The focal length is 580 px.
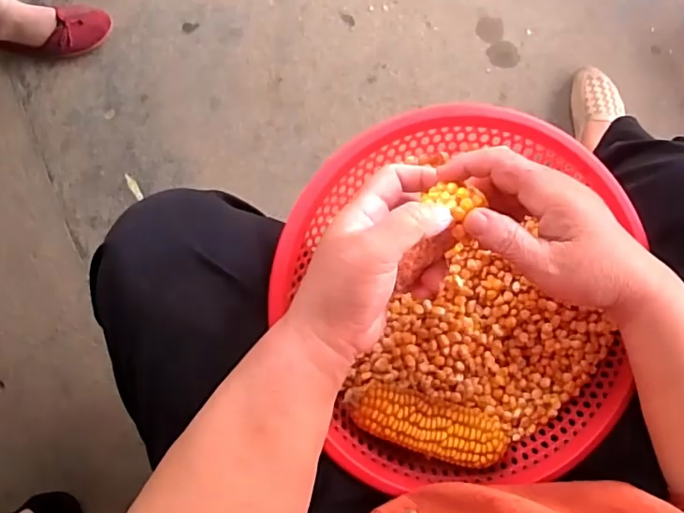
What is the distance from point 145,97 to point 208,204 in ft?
1.723

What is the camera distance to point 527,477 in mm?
423

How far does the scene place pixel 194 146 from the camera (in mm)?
856

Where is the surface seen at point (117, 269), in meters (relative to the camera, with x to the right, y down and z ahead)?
(-0.161, 0.012, 0.392)

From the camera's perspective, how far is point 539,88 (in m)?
0.871

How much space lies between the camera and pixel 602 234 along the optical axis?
33.1 cm

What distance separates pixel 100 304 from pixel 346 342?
200 millimetres

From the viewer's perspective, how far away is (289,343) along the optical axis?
1.137 ft

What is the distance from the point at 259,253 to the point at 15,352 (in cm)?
66.7

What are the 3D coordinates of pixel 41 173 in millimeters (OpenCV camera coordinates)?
(-496, -123, 850)

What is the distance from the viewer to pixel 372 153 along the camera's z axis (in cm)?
43.2

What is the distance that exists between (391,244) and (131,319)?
19.1 cm

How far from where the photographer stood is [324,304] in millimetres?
339

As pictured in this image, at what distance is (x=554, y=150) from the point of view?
1.364 ft

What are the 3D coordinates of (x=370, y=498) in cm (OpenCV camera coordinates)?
(1.9, 18.7, 41.6)

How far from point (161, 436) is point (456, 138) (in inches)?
12.68

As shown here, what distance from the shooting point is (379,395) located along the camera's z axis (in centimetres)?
43.8
